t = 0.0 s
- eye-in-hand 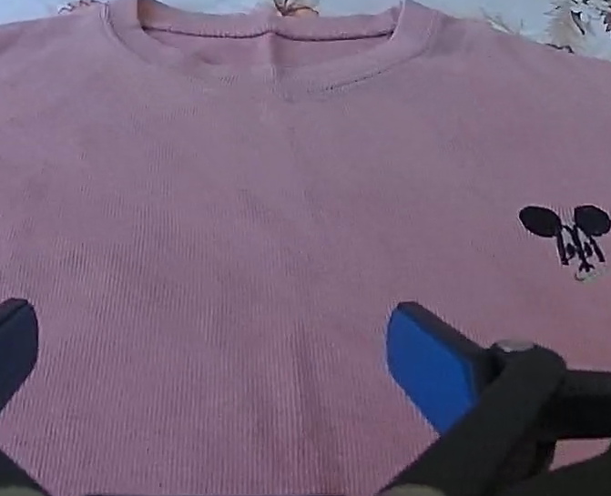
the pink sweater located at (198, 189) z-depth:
27.9 centimetres
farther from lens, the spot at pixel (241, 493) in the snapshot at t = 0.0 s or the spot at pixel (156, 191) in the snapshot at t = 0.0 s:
the spot at pixel (156, 191) in the snapshot at t = 0.0 s
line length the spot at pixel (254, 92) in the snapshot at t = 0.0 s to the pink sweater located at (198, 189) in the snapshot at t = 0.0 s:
7.9 centimetres
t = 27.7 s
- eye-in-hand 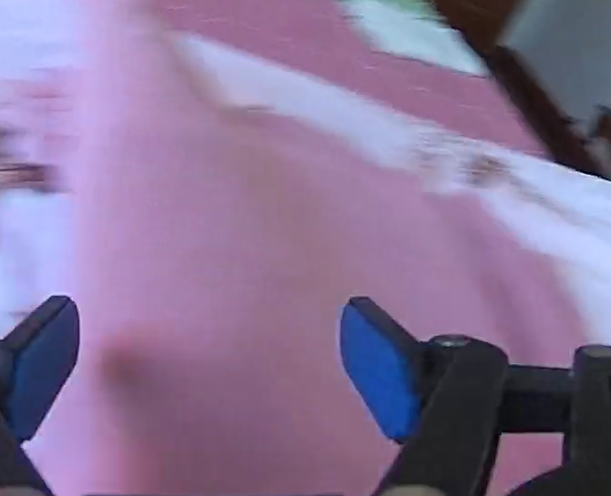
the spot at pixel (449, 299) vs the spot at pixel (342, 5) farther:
the spot at pixel (342, 5)
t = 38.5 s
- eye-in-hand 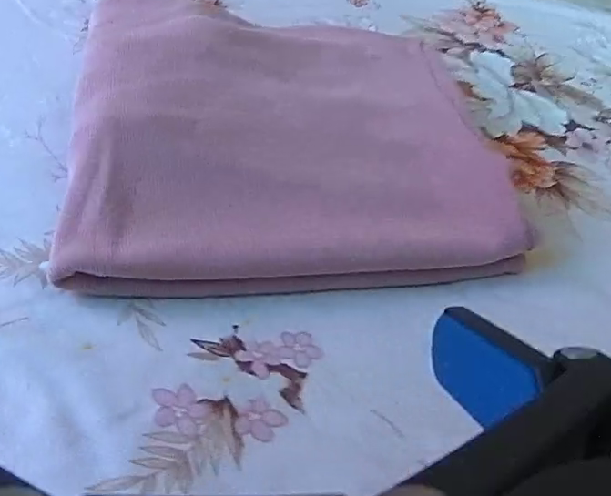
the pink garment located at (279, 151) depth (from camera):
37.7 centimetres
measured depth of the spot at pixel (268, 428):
27.2 centimetres
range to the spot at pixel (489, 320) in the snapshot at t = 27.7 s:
31.2 centimetres
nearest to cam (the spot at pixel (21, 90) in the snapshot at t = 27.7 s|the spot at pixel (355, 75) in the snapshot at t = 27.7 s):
the spot at pixel (21, 90) in the snapshot at t = 27.7 s
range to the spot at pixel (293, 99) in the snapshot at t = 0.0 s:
32.8 centimetres
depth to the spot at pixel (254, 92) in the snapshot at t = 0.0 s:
33.4 centimetres
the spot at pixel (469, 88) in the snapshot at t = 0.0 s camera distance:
35.2 centimetres
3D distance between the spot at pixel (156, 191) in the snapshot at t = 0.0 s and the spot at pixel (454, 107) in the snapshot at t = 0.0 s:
15.9 centimetres
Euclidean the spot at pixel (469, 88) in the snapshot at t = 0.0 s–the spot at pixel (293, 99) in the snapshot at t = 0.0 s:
9.8 centimetres
